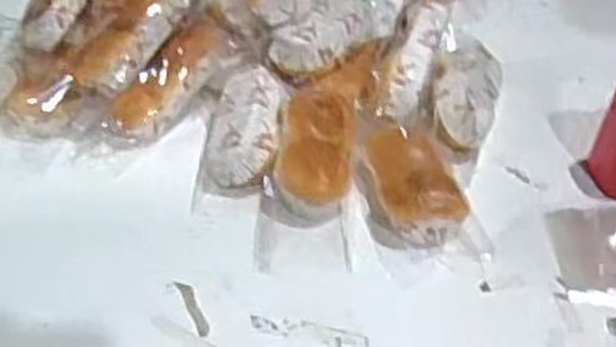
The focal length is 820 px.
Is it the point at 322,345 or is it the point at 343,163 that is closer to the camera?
the point at 322,345

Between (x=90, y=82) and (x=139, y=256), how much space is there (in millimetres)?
228

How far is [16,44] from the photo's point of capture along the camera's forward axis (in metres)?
0.954

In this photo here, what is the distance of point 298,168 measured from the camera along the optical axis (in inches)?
29.94

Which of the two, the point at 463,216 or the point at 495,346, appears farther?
the point at 463,216

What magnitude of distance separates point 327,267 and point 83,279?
22.1 centimetres

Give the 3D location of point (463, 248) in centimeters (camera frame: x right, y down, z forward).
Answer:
(14.4, 7.0, 74.8)

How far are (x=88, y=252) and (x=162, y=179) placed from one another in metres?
0.121

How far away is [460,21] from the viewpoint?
1.084 m

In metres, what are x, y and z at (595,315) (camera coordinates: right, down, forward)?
(0.250, 0.123, 0.701)

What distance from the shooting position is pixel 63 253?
760 mm

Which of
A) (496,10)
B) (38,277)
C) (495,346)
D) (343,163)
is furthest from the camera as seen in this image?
(496,10)

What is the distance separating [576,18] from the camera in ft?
3.670

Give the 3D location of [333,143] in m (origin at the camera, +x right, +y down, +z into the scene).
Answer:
(0.026, -0.029, 0.816)

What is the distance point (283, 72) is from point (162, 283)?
0.289 m

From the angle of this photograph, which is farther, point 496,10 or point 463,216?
point 496,10

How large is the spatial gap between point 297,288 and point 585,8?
2.196 feet

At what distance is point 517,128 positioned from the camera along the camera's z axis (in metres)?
0.920

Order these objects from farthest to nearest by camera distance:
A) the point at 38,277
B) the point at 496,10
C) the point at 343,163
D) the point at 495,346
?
the point at 496,10, the point at 343,163, the point at 38,277, the point at 495,346

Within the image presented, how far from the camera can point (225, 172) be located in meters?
0.803

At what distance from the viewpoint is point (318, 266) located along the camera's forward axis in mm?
734

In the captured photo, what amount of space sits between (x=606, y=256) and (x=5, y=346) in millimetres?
548

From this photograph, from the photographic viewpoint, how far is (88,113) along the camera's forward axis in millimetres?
881
